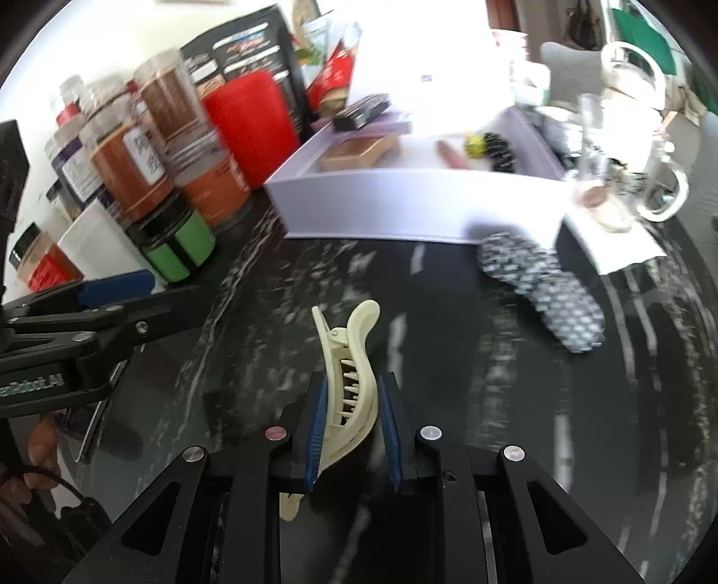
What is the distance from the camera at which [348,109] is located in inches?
9.04

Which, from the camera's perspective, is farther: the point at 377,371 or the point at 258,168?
the point at 258,168

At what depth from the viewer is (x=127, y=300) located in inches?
3.06

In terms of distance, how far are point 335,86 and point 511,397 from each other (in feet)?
1.452

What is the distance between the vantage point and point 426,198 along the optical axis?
168 mm

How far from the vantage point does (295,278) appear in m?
0.205

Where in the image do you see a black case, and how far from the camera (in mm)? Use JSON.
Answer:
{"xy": [364, 111], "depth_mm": 222}

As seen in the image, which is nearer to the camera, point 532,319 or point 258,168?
point 532,319

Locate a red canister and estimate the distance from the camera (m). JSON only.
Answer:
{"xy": [254, 126], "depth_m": 0.256}

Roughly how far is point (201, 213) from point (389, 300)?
0.743 feet

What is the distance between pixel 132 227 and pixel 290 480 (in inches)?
10.46

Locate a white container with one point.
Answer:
[98, 247]

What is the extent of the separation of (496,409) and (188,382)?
0.198 metres

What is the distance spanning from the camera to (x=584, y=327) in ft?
0.355

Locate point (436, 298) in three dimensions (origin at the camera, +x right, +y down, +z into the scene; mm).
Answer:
(52, -5, 165)

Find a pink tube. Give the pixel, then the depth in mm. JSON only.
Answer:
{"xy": [451, 155], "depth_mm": 248}

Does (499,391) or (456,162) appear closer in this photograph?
(499,391)

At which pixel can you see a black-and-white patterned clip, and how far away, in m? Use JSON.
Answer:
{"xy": [539, 291], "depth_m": 0.127}

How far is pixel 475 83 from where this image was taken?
24.4 cm

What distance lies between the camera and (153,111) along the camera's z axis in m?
0.174

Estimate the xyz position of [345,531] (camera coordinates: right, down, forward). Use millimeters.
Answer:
(-4, 105, 98)

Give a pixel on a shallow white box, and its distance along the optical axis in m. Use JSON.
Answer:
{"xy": [404, 211], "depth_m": 0.183}

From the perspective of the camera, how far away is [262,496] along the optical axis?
0.169 feet
